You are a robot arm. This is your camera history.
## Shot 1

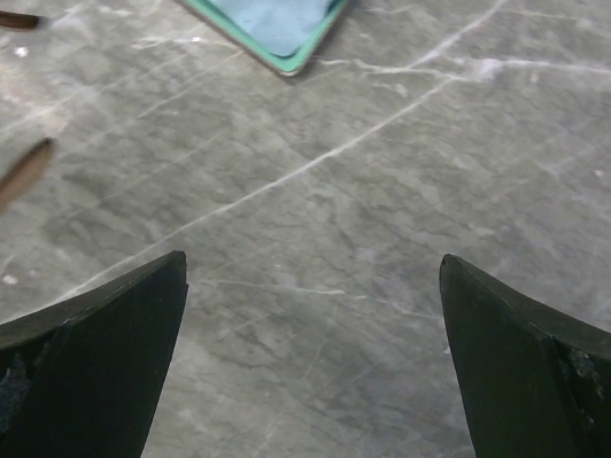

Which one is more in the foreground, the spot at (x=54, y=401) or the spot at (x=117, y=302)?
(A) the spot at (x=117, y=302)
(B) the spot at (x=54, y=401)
B
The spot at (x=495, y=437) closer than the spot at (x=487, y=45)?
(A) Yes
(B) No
A
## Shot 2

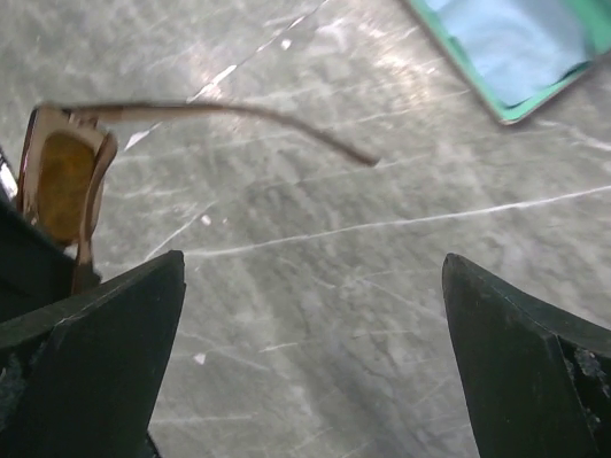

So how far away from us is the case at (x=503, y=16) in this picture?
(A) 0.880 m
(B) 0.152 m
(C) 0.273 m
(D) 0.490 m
C
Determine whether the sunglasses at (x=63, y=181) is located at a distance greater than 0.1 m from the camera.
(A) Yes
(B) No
A
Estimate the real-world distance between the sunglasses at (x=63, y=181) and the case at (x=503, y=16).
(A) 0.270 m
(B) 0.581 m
A
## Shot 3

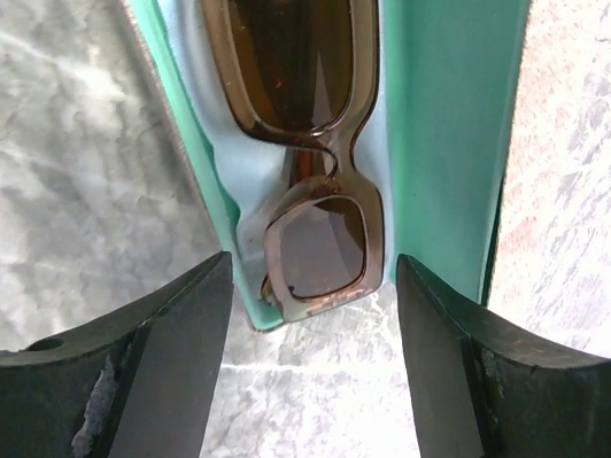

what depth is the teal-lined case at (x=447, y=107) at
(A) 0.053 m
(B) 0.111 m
B
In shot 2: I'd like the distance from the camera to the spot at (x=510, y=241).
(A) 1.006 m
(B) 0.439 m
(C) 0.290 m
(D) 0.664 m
C
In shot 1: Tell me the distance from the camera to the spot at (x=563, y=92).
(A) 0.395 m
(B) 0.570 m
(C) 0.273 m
C
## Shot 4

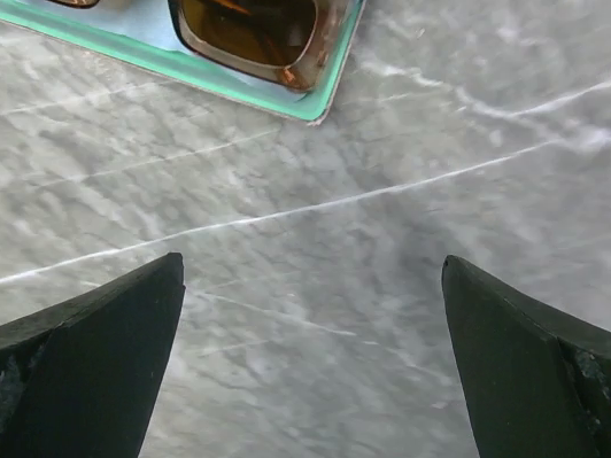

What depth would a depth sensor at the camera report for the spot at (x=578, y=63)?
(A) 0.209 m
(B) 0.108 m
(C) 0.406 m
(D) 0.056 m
A
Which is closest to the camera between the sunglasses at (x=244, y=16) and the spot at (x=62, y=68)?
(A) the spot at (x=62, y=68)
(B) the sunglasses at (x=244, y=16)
B
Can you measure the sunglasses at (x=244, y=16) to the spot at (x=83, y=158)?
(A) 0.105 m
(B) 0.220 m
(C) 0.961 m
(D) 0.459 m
A
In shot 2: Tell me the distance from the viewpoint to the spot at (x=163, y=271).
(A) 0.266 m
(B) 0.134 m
B
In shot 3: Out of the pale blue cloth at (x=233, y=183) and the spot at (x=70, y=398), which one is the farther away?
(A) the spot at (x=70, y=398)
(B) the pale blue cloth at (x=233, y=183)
B
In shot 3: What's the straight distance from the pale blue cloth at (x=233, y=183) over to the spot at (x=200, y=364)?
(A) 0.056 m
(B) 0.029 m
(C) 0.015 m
A
